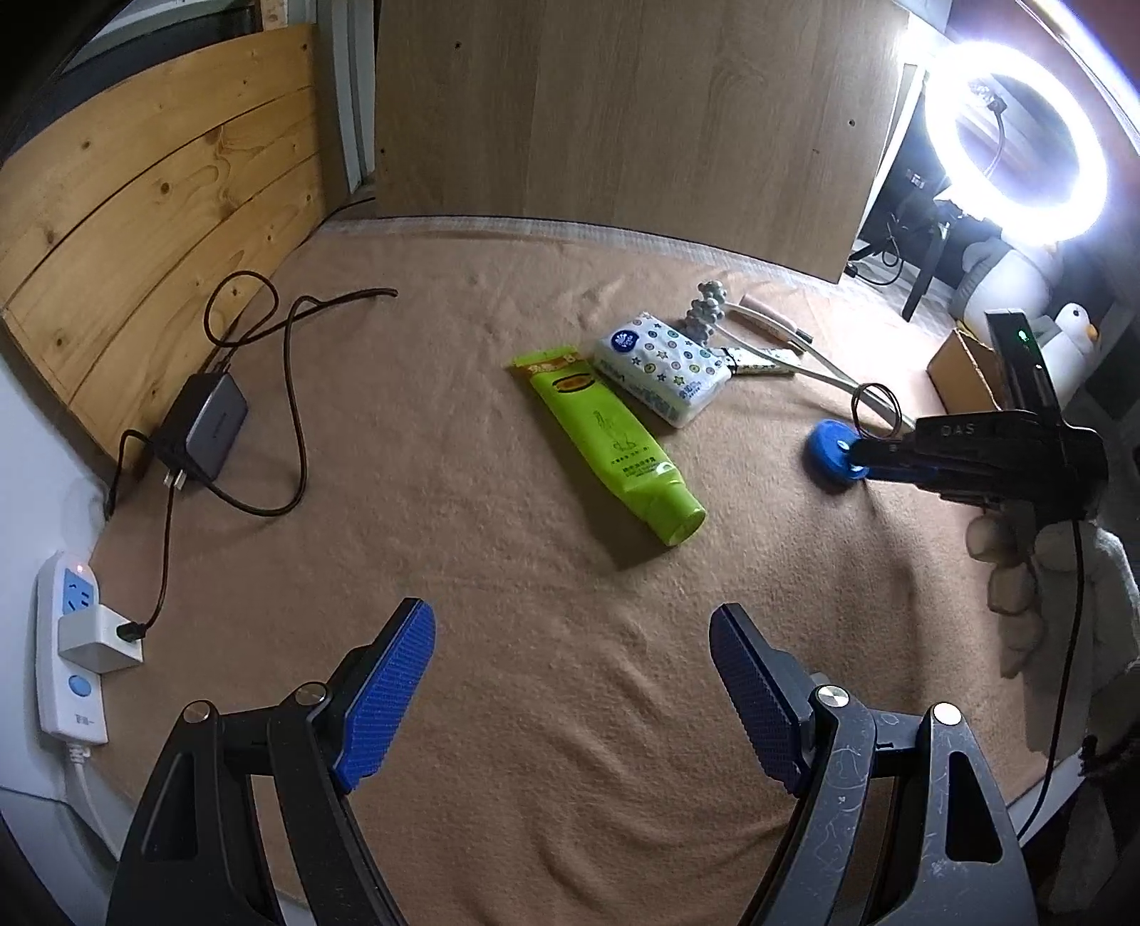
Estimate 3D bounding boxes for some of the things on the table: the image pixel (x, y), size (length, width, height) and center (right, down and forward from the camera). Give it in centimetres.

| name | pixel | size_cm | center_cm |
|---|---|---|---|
| green squeeze tube | [613, 441] | [15.6, 4.0, 2.6] | [2.1, -1.9, 25.1] |
| white tissue pack | [675, 376] | [7.5, 5.5, 2.9] | [5.9, -5.8, 27.9] |

